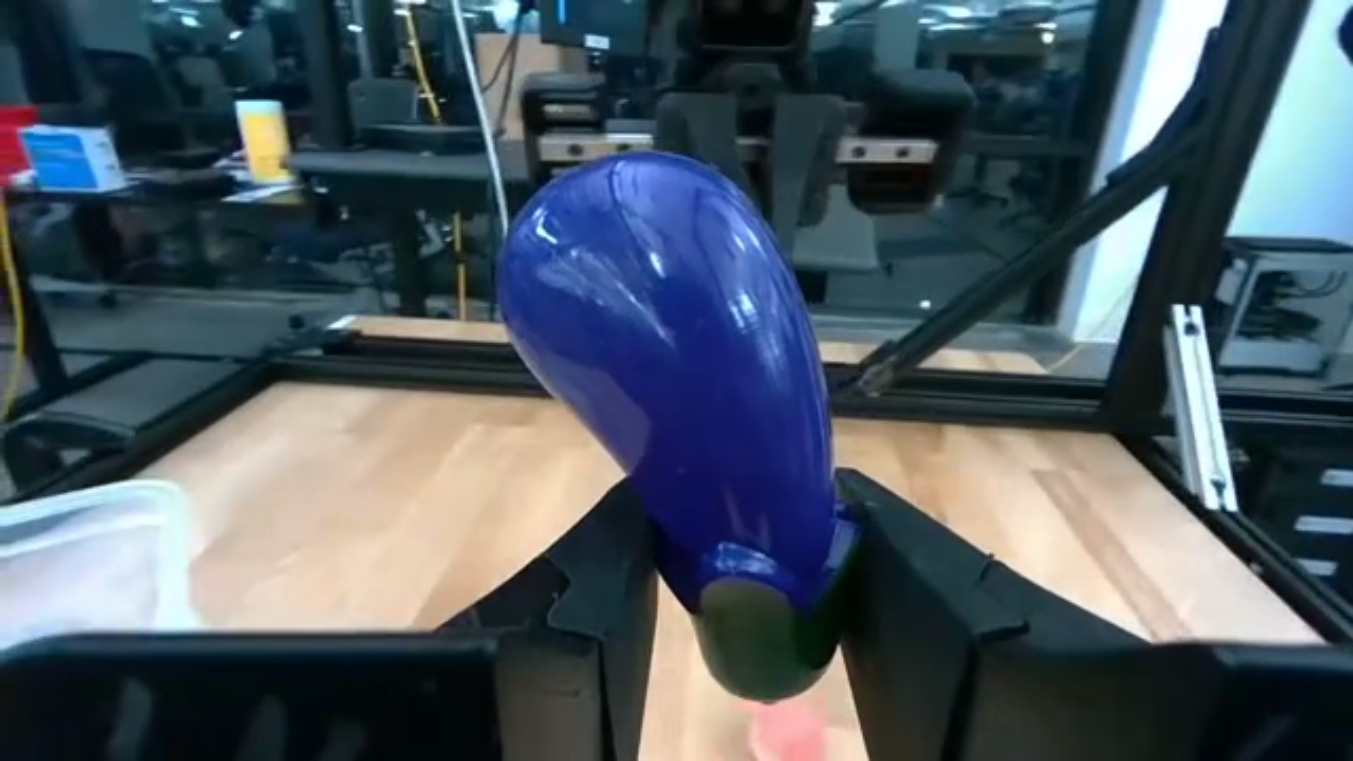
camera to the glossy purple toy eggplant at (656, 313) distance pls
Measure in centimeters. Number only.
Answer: 7.7
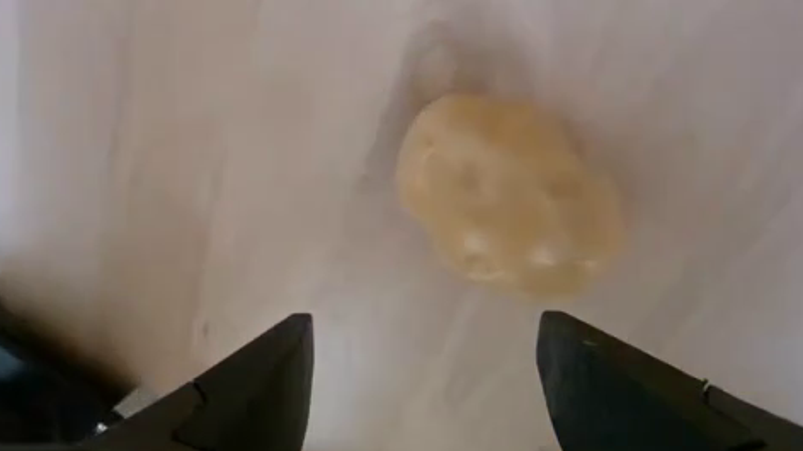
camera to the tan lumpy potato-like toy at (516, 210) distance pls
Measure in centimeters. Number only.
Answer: 12.5
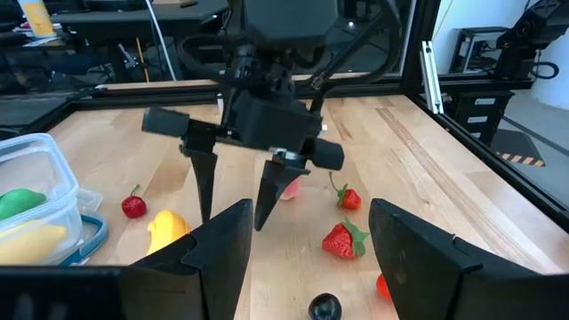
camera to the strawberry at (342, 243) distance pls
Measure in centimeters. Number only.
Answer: 26.9
